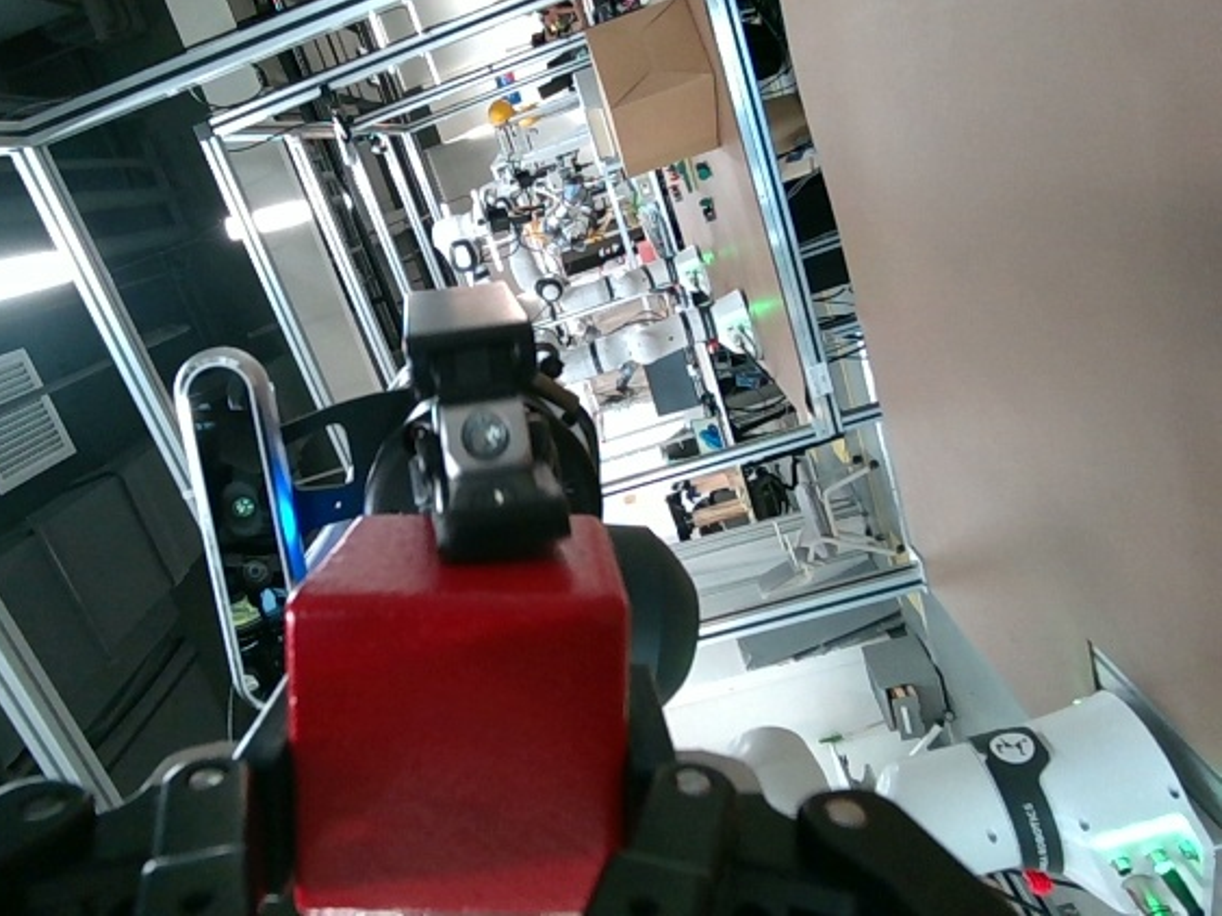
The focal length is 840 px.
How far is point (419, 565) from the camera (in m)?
0.136
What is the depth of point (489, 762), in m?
0.124
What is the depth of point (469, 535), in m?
0.136
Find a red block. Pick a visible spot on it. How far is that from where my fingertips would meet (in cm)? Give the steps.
Where the fingertips would meet: at (477, 704), depth ≈ 16.4 cm
Red block: at (463, 732), depth ≈ 12.3 cm
Forward = object depth − fingertip depth = 12.3 − 16.4 = -4.1 cm
Right of the fingertips ≈ 0.1 cm
Down from the fingertips ≈ -1.1 cm
Straight-line distance = √(forward² + right² + down²) = √((-4.1)² + 0.1² + (-1.1)²) = 4.2 cm
